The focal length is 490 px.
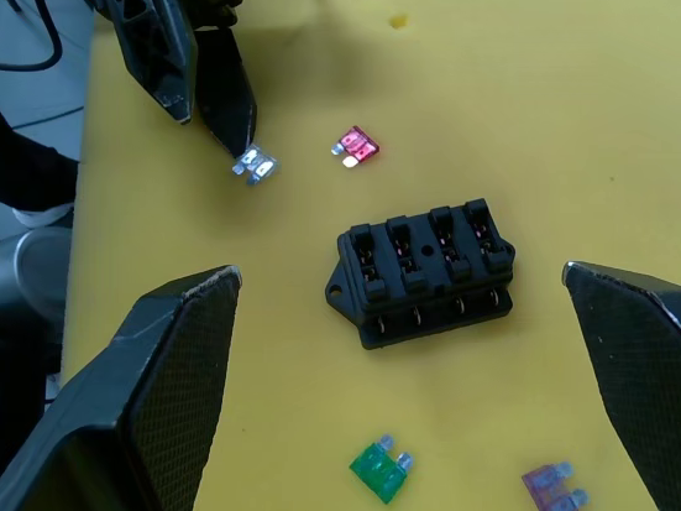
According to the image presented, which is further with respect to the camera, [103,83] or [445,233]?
[103,83]

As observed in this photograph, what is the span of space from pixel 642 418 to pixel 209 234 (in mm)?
183

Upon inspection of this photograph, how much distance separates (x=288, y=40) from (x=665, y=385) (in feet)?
0.85

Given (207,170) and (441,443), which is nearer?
(441,443)

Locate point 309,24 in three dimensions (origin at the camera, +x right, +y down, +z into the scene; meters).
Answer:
(-0.018, -0.136, 0.278)

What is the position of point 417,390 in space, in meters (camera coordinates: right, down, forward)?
(0.030, 0.053, 0.191)

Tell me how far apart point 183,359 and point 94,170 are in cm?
19.8

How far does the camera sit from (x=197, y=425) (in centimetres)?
7.9

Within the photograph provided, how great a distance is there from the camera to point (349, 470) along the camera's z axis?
0.584 ft

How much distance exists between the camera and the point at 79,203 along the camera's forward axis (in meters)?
0.23

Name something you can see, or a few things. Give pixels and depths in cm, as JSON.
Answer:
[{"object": "green fuse", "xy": [380, 468], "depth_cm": 17.5}]

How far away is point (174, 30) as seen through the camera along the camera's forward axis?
168 mm

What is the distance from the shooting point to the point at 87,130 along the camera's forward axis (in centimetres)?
24.7

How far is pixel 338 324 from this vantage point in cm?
20.3

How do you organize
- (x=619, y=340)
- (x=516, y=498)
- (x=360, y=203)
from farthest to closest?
(x=360, y=203), (x=516, y=498), (x=619, y=340)

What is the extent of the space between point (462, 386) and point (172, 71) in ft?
0.54

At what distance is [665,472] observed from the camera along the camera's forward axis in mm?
71

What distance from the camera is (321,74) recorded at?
0.26m
